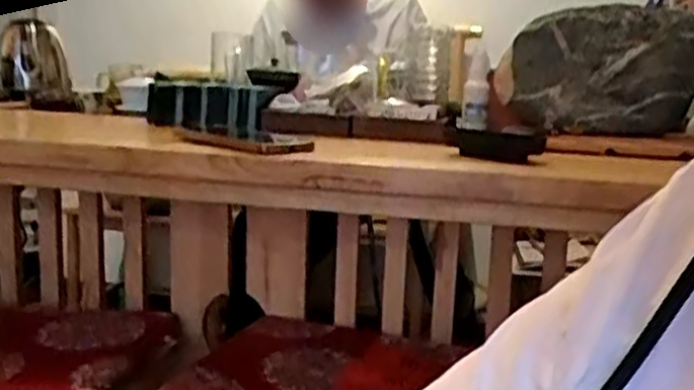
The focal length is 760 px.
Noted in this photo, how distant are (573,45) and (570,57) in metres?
0.016

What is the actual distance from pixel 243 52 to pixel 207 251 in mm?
362

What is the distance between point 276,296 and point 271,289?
0.013 metres

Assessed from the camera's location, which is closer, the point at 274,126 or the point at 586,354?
the point at 586,354

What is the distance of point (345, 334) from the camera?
1.037 m

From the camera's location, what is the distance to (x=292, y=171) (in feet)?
2.547

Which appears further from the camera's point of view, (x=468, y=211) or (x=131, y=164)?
(x=131, y=164)

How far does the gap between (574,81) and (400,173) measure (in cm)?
33.3

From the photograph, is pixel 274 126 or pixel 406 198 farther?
pixel 274 126

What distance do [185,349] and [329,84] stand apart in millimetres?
425

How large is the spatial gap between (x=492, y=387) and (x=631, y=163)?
626 millimetres

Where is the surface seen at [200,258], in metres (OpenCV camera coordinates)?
(-0.228, 0.099, 1.188)

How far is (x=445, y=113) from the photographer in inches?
39.84

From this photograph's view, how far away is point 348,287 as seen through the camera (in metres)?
1.090

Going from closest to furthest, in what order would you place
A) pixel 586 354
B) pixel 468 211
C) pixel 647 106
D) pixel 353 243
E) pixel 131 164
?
pixel 586 354
pixel 468 211
pixel 131 164
pixel 647 106
pixel 353 243

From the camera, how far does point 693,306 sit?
226 millimetres

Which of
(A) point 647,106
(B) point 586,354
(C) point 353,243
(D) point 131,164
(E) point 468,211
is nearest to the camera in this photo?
(B) point 586,354

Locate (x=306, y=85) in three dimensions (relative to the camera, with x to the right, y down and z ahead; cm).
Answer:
(-6.2, -16.7, 116.2)

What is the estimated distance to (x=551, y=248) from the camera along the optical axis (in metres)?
0.995

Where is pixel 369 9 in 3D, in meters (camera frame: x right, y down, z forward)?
(0.064, -0.532, 2.180)

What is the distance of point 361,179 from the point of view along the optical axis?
0.759 metres

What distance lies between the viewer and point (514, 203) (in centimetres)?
72.2

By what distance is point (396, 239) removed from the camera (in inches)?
39.79
